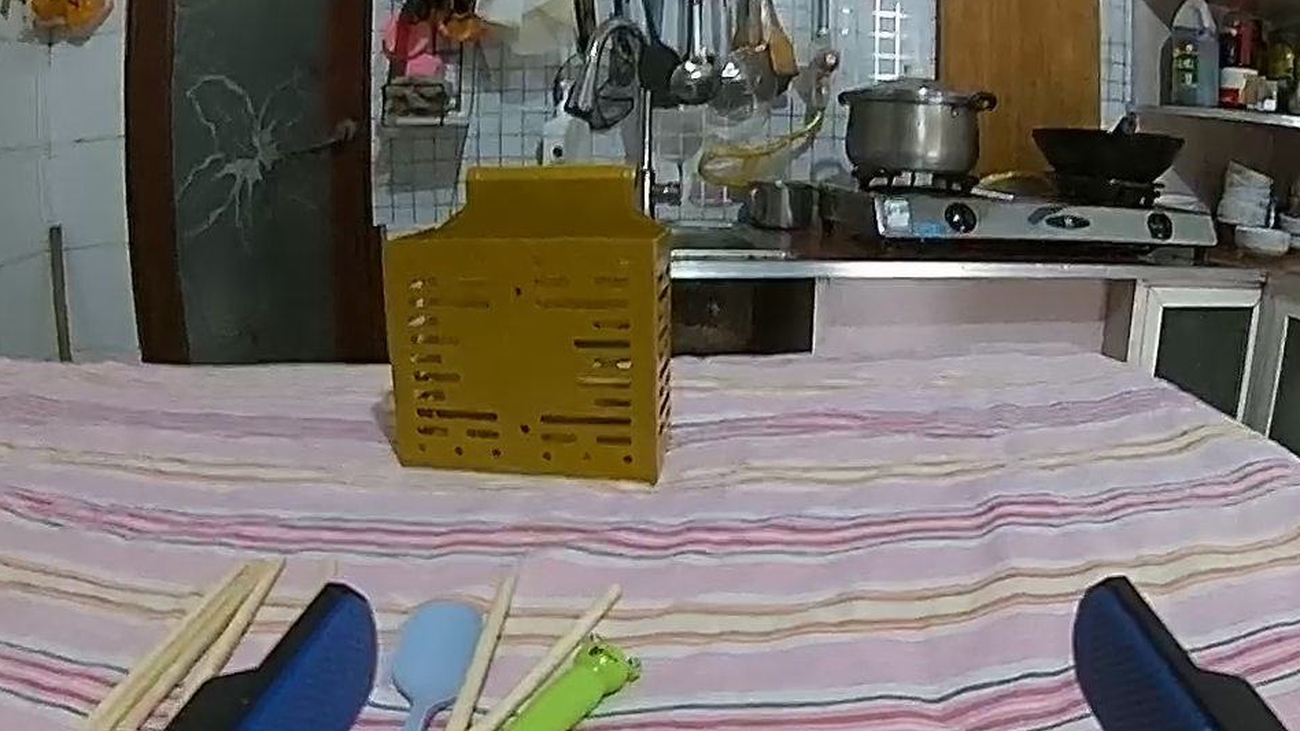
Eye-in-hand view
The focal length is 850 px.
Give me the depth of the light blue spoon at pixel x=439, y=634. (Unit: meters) 0.283 m.
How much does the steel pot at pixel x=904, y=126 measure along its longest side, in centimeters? Around 23.3 cm long.
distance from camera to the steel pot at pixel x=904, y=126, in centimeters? Approximately 140.3 cm.
